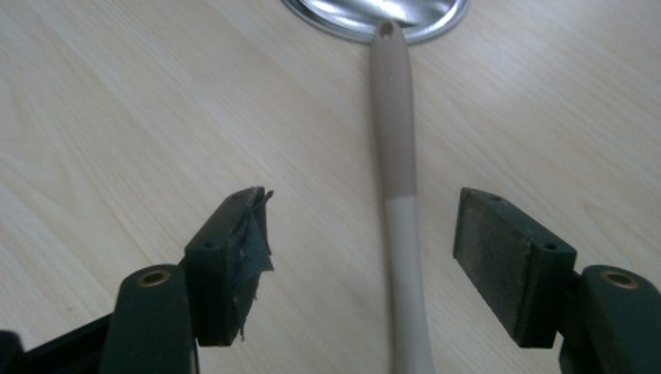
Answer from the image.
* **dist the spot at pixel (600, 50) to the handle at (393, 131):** 18.1 cm
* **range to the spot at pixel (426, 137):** 19.5 cm
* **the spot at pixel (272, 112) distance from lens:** 18.9 cm
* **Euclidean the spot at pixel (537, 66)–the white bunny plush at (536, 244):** not in view
